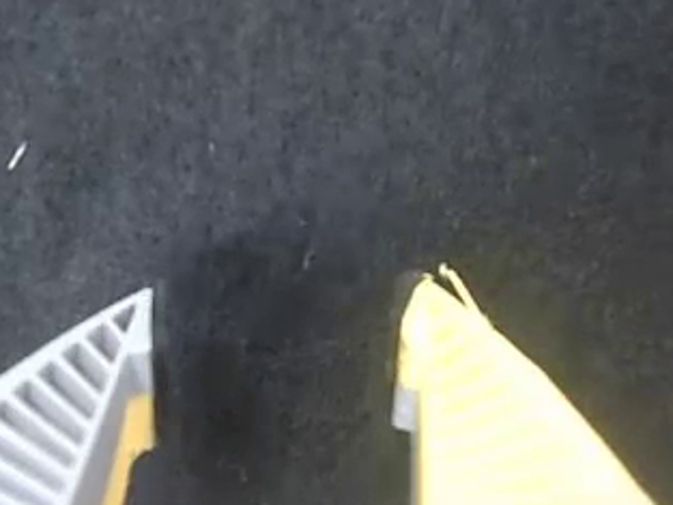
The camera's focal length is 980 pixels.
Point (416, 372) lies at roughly 12 cm from the camera.
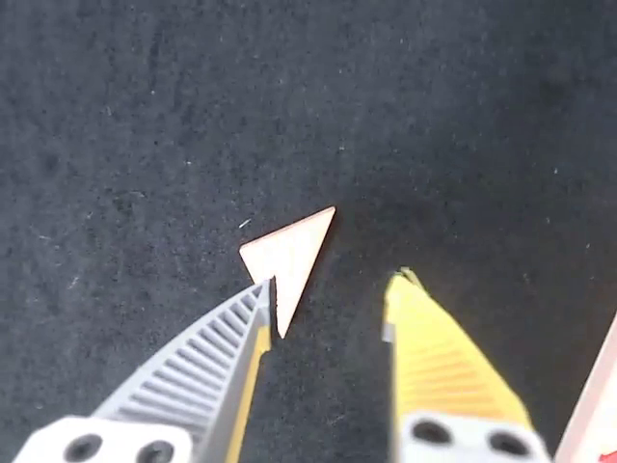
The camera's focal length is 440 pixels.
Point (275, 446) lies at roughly 17 cm from the camera.
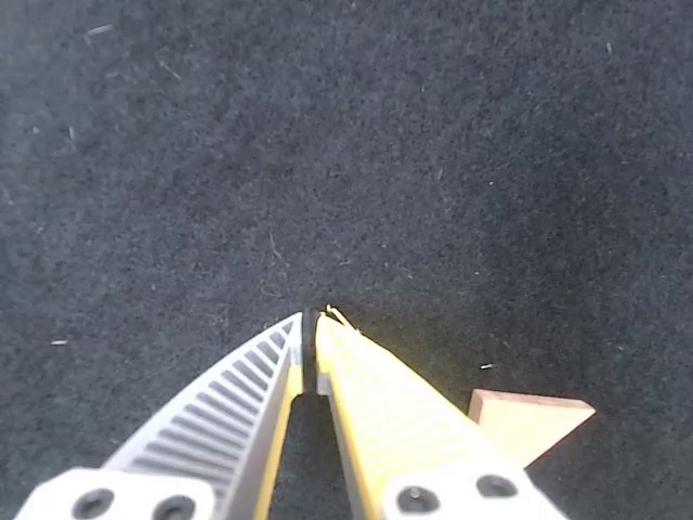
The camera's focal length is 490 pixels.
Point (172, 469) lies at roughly 8 cm from the camera.
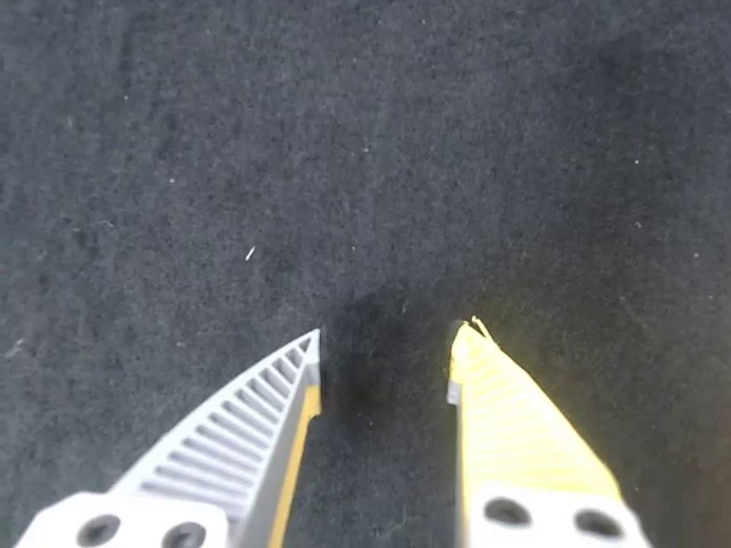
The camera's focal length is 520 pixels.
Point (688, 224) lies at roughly 14 cm from the camera.
